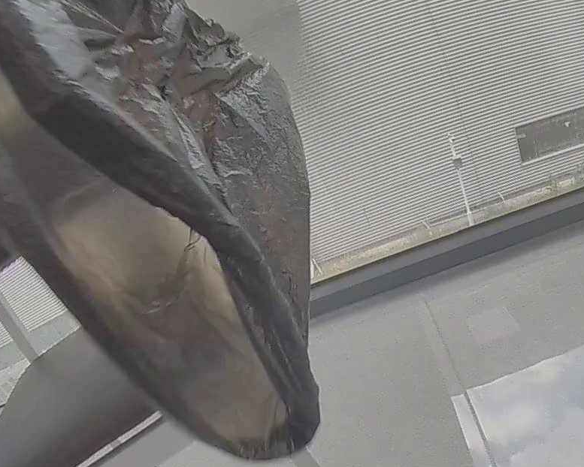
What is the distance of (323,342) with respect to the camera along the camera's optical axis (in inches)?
39.87

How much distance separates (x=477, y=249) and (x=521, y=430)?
0.592 metres

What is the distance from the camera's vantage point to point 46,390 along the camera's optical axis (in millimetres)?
453

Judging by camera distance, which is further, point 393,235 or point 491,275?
point 393,235

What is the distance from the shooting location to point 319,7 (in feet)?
3.037

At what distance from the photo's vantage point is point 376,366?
849 mm

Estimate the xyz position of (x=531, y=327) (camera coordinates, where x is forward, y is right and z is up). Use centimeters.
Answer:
(72.7, 51.8, -19.4)

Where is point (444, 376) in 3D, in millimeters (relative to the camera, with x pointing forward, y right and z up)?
(729, 315, -294)

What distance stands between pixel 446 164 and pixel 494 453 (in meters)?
0.774

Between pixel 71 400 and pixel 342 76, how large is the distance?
91.6cm

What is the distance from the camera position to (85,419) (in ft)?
1.123

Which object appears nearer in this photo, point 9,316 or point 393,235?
point 9,316

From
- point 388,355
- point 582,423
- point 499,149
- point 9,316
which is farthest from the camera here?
point 499,149

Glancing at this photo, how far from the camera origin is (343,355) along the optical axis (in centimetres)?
93.3

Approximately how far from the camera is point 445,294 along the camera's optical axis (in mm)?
965

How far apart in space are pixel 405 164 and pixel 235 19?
0.588 metres

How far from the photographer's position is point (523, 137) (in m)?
0.990

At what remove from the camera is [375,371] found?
0.837 metres

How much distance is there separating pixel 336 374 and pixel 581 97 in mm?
1046

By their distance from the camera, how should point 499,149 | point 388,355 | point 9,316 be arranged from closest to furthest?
point 9,316 → point 388,355 → point 499,149

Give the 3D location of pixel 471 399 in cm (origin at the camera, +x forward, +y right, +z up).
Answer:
(64.4, 34.0, -31.3)

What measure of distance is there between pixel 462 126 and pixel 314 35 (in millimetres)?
460

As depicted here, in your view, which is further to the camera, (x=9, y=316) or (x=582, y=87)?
(x=582, y=87)
